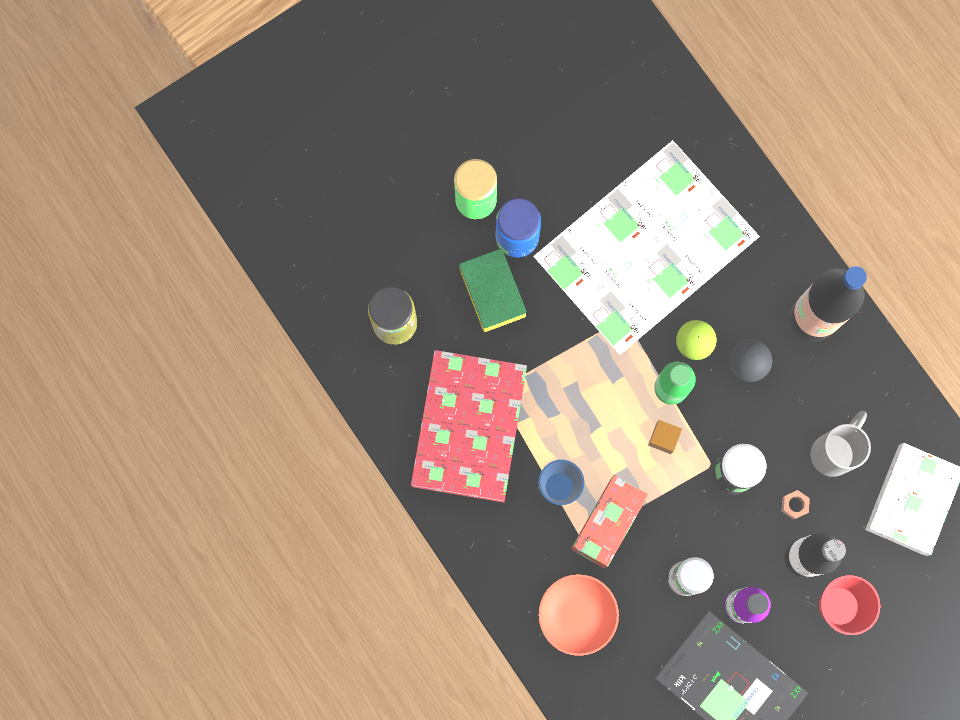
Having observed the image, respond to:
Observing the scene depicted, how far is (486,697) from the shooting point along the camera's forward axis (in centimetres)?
317.4

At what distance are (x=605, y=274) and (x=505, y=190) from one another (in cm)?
21.1

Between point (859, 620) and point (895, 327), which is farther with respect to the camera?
point (895, 327)

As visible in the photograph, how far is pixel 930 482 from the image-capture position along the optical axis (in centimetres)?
252.7

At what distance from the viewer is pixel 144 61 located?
3.39 metres

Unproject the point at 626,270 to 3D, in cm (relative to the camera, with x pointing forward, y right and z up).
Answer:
(261.6, 23.4, 14.3)

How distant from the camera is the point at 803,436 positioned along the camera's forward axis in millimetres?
2572

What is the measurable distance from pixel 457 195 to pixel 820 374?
638 mm

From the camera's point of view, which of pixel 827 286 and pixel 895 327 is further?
pixel 895 327

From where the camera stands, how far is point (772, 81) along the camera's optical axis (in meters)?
3.38

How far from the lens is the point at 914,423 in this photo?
8.448 feet

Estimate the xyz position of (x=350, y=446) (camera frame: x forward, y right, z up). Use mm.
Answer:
(3257, -257, -172)

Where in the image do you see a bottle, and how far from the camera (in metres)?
(674, 383), 2.464 metres

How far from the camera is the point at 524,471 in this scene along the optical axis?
2564 millimetres

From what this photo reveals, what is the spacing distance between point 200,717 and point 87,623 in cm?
28.8

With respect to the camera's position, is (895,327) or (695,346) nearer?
(695,346)

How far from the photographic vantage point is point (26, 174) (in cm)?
335.3

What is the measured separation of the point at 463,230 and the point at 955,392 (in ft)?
3.93
